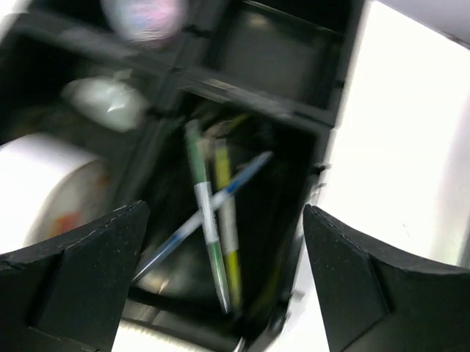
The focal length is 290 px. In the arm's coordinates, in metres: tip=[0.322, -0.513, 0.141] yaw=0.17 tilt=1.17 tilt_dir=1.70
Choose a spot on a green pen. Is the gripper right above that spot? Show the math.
Green pen: pixel (203, 190)
Where the gripper would land: (215, 231)
Gap right in the image ≈ -0.012 m
Gap up in the image ≈ 0.032 m
Image right, in the arm's axes = (cos(yaw), sin(yaw)) = (cos(0.17), sin(0.17)) = (0.986, 0.169)
Image up, in the arm's axes = (-sin(yaw), cos(yaw)) = (-0.169, 0.986)
Move = gap right × image right + gap up × image up = -0.012 × (0.986, 0.169) + 0.032 × (-0.169, 0.986) = (-0.017, 0.030) m
Goal = tip + move = (0.322, -0.513) + (-0.017, 0.030) = (0.305, -0.483) m
Distance to move = √((-0.017)² + 0.030²) = 0.034 m
Lined up (within 0.02 m)? 0.034 ≥ 0.02, so no
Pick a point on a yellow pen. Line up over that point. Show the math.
Yellow pen: pixel (228, 216)
Where the gripper would land: (215, 231)
Gap right in the image ≈ 0.010 m
Gap up in the image ≈ 0.012 m
Image right, in the arm's axes = (cos(yaw), sin(yaw)) = (cos(0.17), sin(0.17)) = (0.986, 0.169)
Image up, in the arm's axes = (-sin(yaw), cos(yaw)) = (-0.169, 0.986)
Move = gap right × image right + gap up × image up = 0.010 × (0.986, 0.169) + 0.012 × (-0.169, 0.986) = (0.008, 0.014) m
Goal = tip + move = (0.322, -0.513) + (0.008, 0.014) = (0.330, -0.499) m
Distance to move = √(0.008² + 0.014²) = 0.016 m
Lined up already (within 0.02 m)? 0.016 < 0.02, so yes
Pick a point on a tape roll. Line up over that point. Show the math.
Tape roll: pixel (53, 182)
Where the gripper would land: (215, 231)
Gap right in the image ≈ -0.100 m
Gap up in the image ≈ 0.018 m
Image right, in the arm's axes = (cos(yaw), sin(yaw)) = (cos(0.17), sin(0.17)) = (0.986, 0.169)
Image up, in the arm's axes = (-sin(yaw), cos(yaw)) = (-0.169, 0.986)
Move = gap right × image right + gap up × image up = -0.100 × (0.986, 0.169) + 0.018 × (-0.169, 0.986) = (-0.102, 0.001) m
Goal = tip + move = (0.322, -0.513) + (-0.102, 0.001) = (0.220, -0.512) m
Distance to move = √((-0.102)² + 0.001²) = 0.102 m
Lined up already (within 0.02 m)? 0.102 ≥ 0.02, so no
